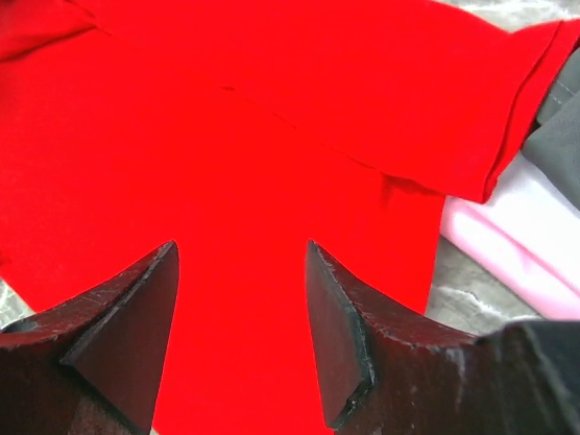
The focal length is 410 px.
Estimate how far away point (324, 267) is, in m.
0.116
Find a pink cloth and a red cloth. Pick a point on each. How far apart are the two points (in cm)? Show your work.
Pink cloth: pixel (523, 235), depth ~ 20.9 cm
Red cloth: pixel (240, 107), depth ~ 31.3 cm
Offset across the image ~ 17.3 cm
Depth offset = 31.3 - 20.9 = 10.4 cm
Total distance = sqrt(offset across the image**2 + depth offset**2) = sqrt(17.3**2 + 10.4**2) = 20.2 cm
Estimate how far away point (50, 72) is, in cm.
40.4
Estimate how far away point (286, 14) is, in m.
0.305
